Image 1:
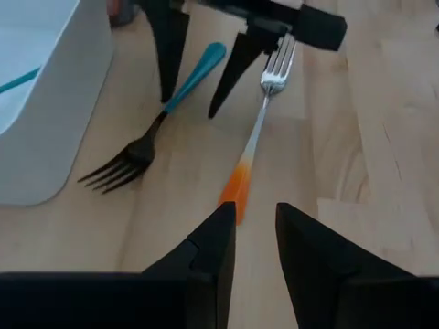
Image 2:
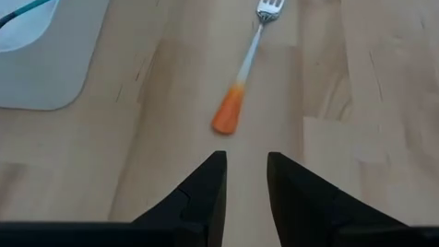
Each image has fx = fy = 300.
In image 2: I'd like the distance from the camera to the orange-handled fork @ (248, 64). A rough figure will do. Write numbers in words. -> Twenty-eight centimetres
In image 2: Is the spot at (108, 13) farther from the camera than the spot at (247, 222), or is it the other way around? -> The spot at (108, 13)
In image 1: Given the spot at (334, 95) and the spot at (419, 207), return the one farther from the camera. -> The spot at (334, 95)
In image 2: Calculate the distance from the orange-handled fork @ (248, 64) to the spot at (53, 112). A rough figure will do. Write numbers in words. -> Seventeen centimetres
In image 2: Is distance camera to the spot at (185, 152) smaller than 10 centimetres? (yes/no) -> No
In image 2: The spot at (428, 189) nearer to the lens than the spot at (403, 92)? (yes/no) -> Yes
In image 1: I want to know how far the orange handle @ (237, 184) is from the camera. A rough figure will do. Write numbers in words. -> Twenty-three centimetres
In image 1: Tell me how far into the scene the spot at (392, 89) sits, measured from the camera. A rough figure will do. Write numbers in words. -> Thirty centimetres
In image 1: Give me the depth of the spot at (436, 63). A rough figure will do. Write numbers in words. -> Thirty-three centimetres
